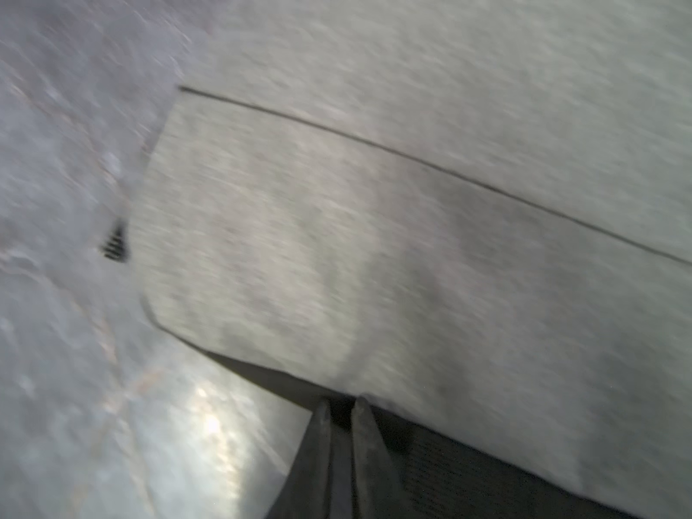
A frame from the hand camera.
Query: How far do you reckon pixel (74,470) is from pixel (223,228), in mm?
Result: 86 mm
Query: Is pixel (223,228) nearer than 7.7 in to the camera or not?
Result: Yes
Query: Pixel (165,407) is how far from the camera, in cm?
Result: 9.5 cm
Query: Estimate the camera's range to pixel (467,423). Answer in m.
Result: 0.097 m
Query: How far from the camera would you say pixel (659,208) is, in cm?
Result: 10.9 cm
